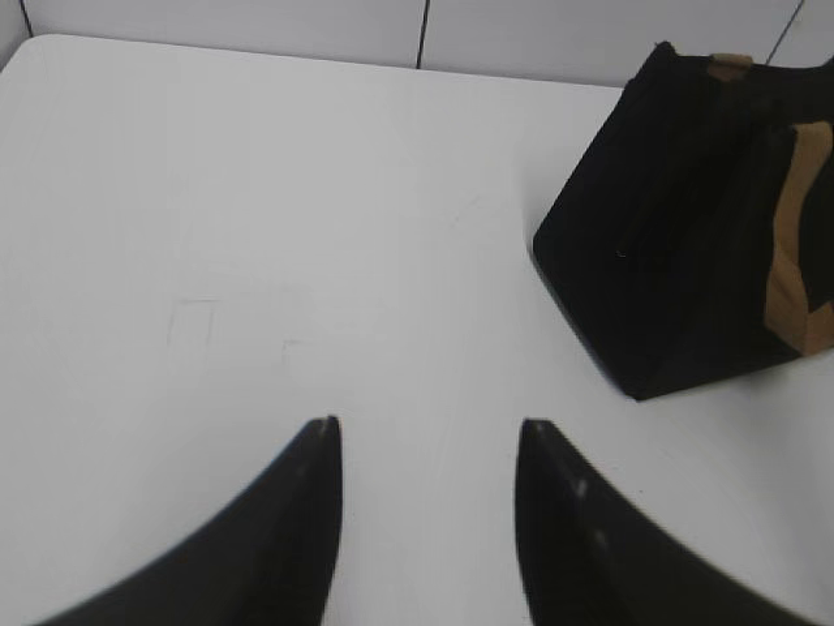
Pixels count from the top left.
[request] How far should you strafe to line up with the bag at pixel (679,236)?
[reply] Right by 139 millimetres
[request] Moving forward 200 millimetres along where it's aimed, does the hand stay short of the bag at pixel (679,236)? True or false?
[reply] True
